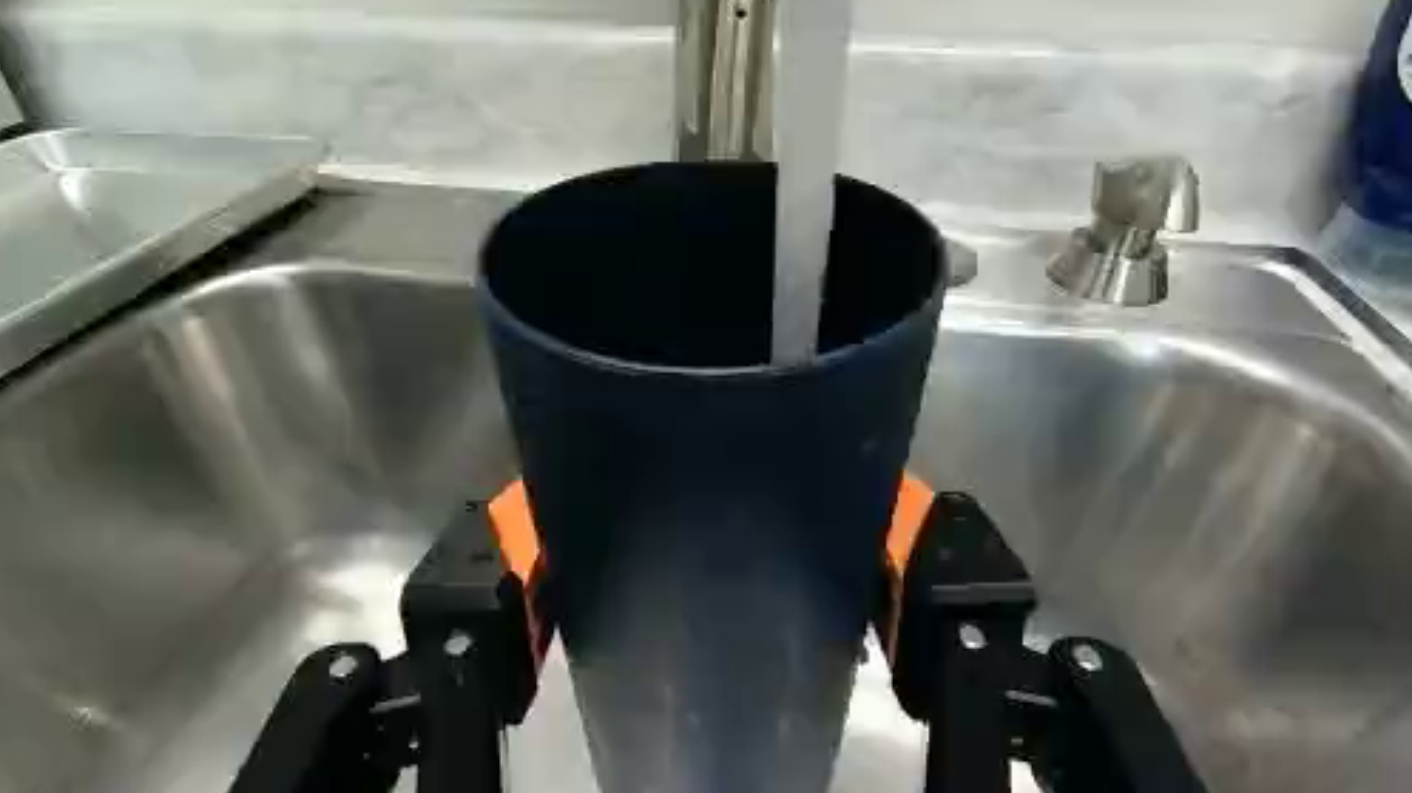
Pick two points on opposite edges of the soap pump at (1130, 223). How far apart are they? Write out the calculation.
Actual size ≈ 7.1 cm
Endpoints: (1097, 303), (1159, 157)
Size in the image = √((1159 − 1097)² + (303 − 157)²) = 159 px
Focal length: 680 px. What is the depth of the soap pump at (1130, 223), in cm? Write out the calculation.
Depth = focal length × actual size / size in the image = 680 × 7.1 / 159 = 30.4 cm
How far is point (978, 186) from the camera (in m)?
0.401
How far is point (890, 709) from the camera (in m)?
0.368
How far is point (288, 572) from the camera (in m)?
0.396
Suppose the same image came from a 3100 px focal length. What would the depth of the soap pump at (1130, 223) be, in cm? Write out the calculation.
Depth = focal length × actual size / size in the image = 3100 × 7.1 / 159 = 138.4 cm
